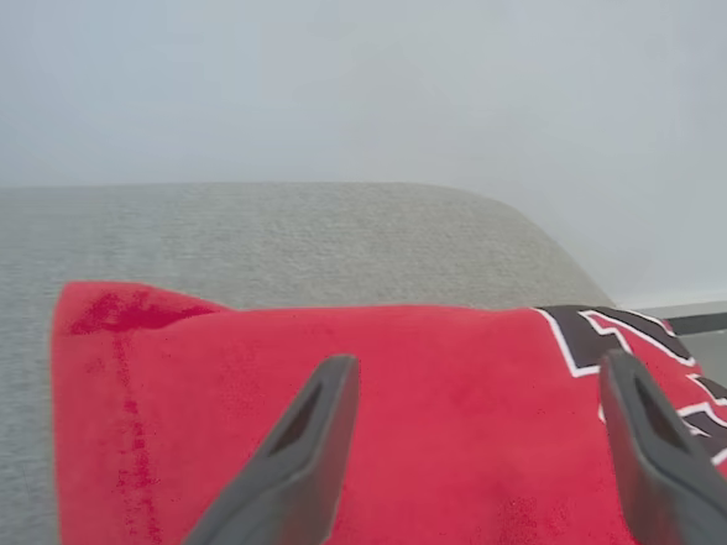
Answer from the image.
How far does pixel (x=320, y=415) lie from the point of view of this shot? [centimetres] 9.1
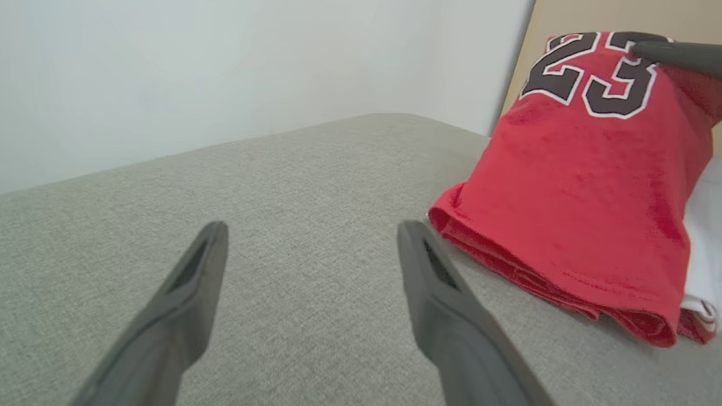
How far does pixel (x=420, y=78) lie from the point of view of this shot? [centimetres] 87.0
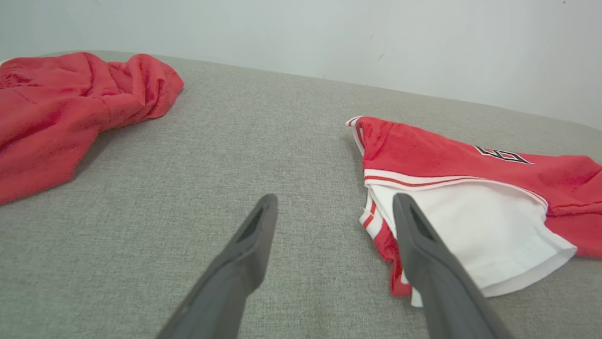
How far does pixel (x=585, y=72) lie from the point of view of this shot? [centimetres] 63.8
